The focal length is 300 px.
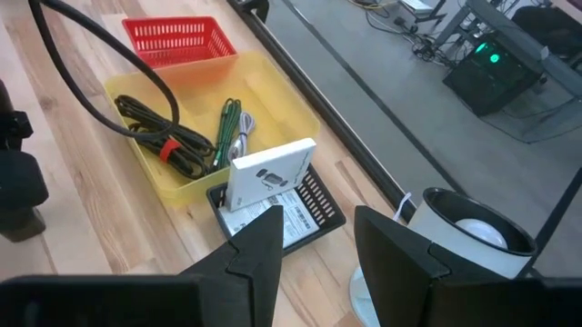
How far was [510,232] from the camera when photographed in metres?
0.311

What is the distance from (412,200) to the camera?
513mm

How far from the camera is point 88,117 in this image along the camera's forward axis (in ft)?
1.350

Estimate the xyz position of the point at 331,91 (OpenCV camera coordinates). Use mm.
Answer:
(272, -518, 2065)

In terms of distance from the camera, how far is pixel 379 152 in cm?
189.6

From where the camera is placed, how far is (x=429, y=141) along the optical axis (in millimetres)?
2129

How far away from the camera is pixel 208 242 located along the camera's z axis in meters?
0.377

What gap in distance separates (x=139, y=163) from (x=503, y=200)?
7.784 ft

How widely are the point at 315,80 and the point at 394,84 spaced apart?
737mm

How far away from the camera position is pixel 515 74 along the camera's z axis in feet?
7.393

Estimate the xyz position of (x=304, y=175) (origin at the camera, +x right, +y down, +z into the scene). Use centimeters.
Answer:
(1.7, 1.5, 43.1)

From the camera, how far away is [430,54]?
2.804m

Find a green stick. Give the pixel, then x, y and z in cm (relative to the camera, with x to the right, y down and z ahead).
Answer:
(228, 123), at (-10.2, -6.7, 47.1)

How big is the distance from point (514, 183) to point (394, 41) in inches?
62.95

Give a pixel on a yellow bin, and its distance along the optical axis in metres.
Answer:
[274,91], 0.521 metres

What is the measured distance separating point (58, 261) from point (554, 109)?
11.412 feet

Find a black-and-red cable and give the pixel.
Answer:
[165,140]

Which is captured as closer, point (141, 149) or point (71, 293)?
point (71, 293)

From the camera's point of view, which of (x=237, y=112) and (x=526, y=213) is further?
(x=526, y=213)

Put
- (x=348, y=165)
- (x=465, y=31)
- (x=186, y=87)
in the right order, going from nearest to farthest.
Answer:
(x=186, y=87), (x=348, y=165), (x=465, y=31)
